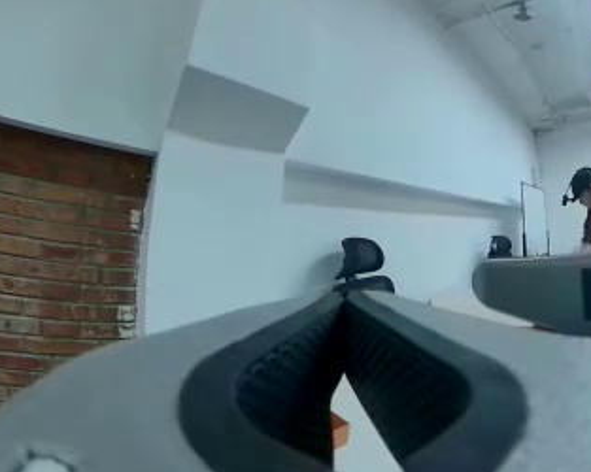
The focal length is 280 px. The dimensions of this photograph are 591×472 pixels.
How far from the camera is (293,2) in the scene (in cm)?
76.6

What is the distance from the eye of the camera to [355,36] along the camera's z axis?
3.914ft

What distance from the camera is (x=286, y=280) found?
4.141ft

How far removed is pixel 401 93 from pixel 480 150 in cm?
118.7

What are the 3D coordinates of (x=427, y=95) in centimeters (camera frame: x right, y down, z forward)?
(86.0, -89.8, 156.5)

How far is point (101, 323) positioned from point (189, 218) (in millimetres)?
493

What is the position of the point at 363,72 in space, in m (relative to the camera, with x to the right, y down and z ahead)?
(0.328, -0.811, 1.233)

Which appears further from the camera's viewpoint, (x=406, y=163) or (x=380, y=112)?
(x=406, y=163)

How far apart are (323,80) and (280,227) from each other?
0.669m

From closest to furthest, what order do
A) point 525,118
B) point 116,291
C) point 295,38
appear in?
point 295,38, point 116,291, point 525,118

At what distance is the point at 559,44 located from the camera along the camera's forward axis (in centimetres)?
161.1

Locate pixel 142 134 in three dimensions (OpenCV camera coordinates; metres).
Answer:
(-0.467, -0.277, 0.785)

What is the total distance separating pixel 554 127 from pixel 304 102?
465.4 centimetres

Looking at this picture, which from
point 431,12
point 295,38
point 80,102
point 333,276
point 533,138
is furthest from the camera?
point 533,138

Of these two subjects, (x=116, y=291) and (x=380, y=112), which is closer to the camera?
(x=116, y=291)

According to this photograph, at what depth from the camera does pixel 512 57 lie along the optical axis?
198.0 cm

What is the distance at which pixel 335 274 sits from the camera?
4.617ft

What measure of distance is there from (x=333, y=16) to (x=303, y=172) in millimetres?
806

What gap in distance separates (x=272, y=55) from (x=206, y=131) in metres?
0.312

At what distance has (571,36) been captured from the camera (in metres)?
1.469

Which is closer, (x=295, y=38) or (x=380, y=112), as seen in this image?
(x=295, y=38)

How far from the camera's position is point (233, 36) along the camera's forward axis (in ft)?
2.234

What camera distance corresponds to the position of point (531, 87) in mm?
2372
